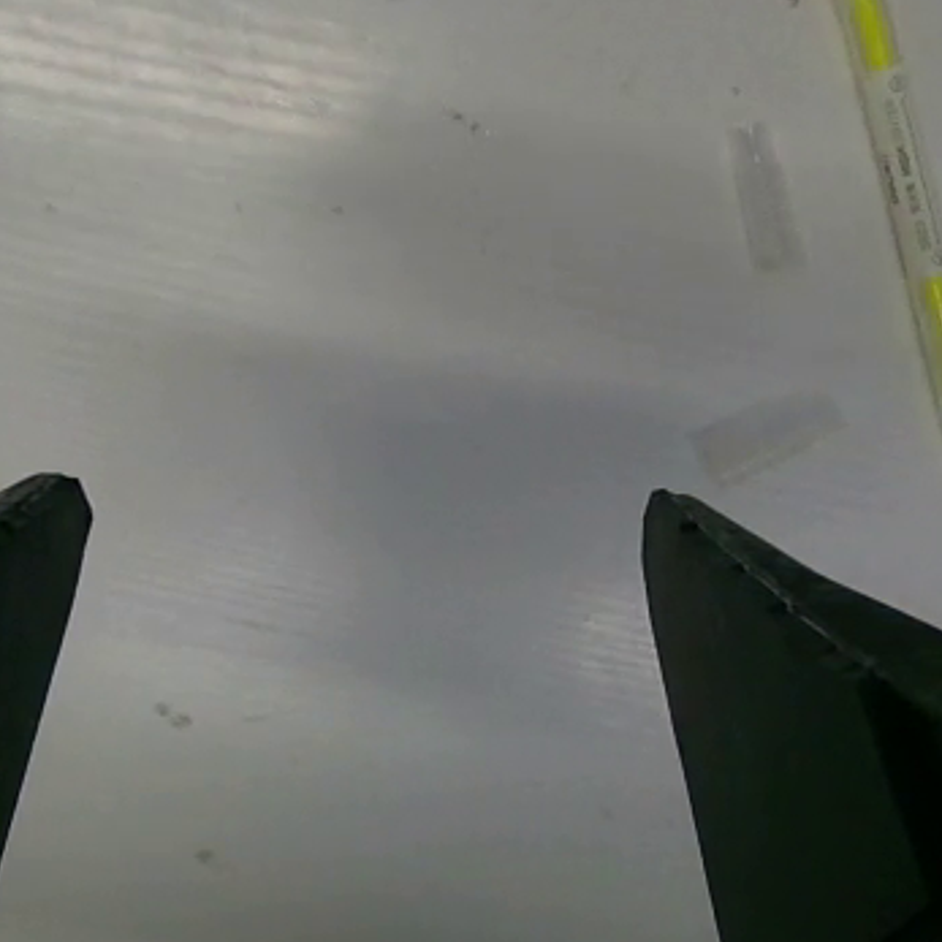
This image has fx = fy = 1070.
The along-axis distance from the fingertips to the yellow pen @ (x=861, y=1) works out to 13.3 cm.
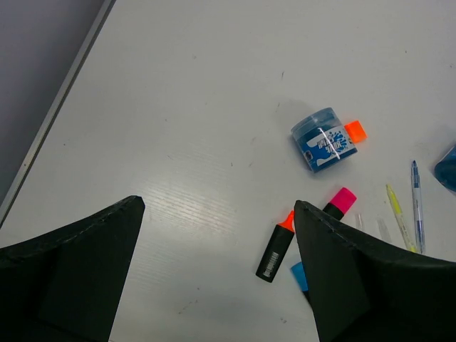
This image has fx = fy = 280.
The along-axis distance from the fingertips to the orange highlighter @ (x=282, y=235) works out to 9.1 cm.
